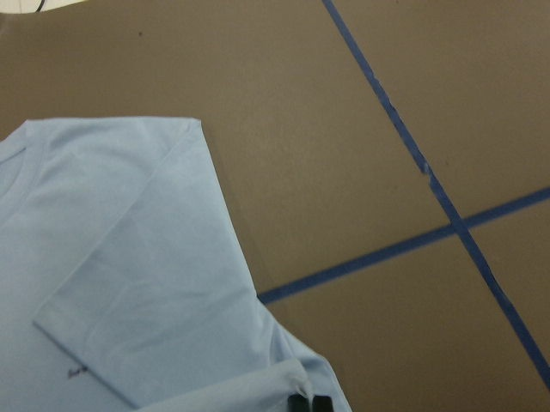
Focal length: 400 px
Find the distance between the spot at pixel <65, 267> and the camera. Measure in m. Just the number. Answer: 0.324
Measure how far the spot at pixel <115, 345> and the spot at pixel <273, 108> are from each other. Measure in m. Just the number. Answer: 0.252
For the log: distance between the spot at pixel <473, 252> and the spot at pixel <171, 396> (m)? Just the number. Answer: 0.259
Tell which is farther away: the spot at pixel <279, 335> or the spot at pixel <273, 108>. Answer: spot at pixel <273, 108>
